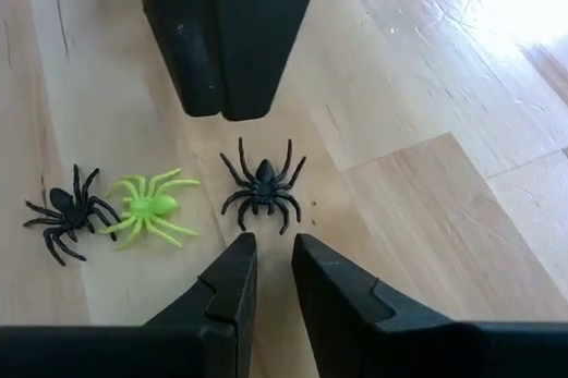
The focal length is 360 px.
To center the green spider at (153, 208) on the gripper's axis, what sideways and vertical motion is required, in centimetres? 4.2 to the left and 1.2 up
distance camera the green spider at (153, 208)
(Unit: centimetres) 11.5
